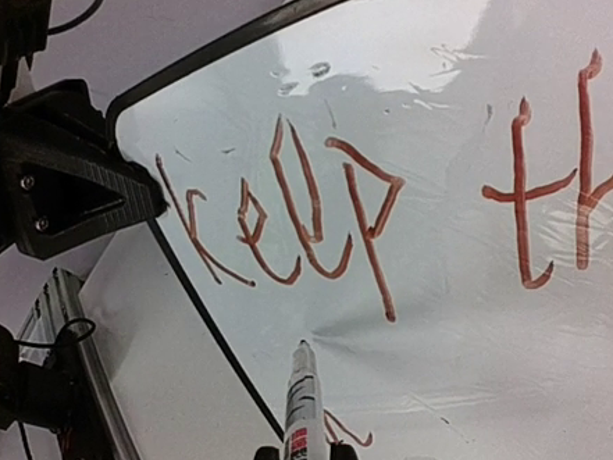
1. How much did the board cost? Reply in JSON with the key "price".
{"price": "can't tell from the photo"}
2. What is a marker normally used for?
It is used for writing or drawing on surfaces.
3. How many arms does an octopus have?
Eight arms
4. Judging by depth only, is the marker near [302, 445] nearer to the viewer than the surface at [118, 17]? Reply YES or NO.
YES.
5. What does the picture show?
A marker is held in front of a shiny white board with reddish-brown handwriting on it, with black robot-like equipment at the left.
